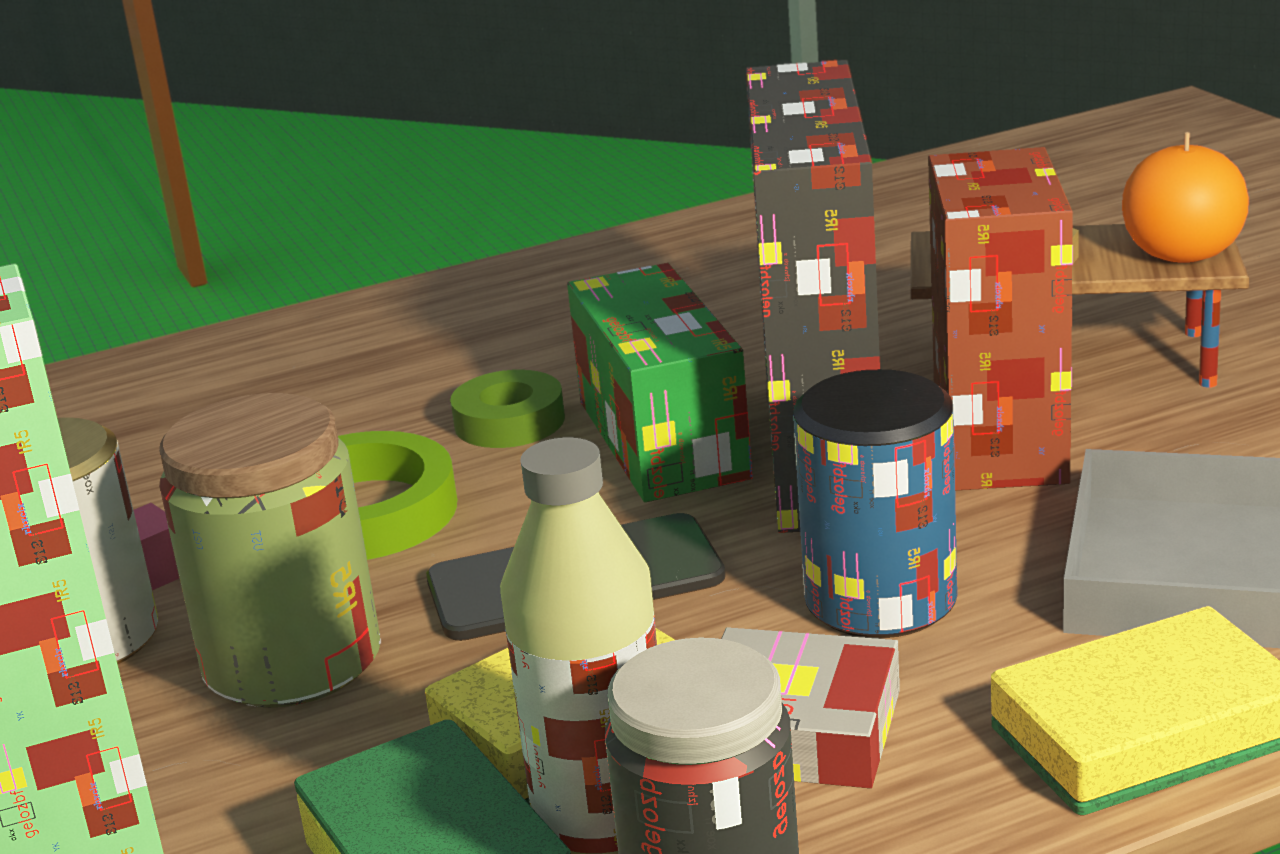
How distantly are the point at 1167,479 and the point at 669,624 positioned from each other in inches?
10.67

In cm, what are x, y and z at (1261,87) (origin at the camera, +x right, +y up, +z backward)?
(110.9, 60.6, -358.8)

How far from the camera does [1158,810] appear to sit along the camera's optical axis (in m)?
0.822

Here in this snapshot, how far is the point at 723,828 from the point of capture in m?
0.715

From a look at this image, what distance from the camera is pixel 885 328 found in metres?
1.269

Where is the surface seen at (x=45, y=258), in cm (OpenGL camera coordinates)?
(-115.8, 32.8, -391.6)

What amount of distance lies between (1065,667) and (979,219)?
24.9cm

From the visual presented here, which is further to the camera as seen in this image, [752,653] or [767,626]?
[767,626]

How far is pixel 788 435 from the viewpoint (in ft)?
3.360

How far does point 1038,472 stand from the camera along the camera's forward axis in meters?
1.067

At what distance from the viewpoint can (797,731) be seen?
2.780ft

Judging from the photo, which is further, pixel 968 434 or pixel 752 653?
pixel 968 434

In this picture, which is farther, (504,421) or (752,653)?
(504,421)

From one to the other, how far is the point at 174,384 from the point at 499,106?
10.328 ft

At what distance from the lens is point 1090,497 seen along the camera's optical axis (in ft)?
3.430

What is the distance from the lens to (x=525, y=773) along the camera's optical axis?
0.849 m

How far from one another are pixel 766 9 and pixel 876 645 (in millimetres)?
3210
